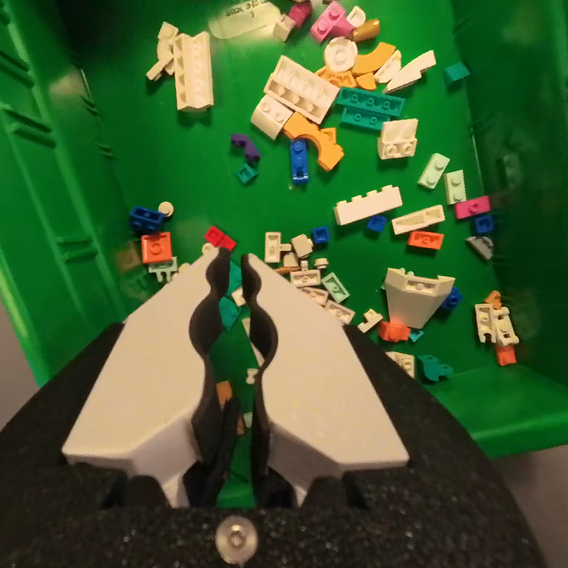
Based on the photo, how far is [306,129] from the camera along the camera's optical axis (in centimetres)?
18.3

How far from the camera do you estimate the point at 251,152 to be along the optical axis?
0.182m

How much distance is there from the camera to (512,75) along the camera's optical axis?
17.0cm

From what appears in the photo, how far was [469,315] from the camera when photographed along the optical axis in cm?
21.7

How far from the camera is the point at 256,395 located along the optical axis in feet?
0.249

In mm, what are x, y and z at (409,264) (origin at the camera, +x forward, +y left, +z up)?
(209, -66, 10)

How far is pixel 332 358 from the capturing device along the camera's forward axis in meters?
0.087

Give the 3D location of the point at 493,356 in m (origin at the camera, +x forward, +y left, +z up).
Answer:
(0.222, -0.116, -0.042)

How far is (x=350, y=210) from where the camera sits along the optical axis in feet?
0.630

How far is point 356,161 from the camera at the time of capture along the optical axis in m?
0.195

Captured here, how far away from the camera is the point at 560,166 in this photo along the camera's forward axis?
163 millimetres

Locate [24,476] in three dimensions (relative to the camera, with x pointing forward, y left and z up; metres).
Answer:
(0.054, 0.044, -0.033)

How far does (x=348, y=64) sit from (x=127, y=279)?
15.2 centimetres

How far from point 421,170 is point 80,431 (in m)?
0.196
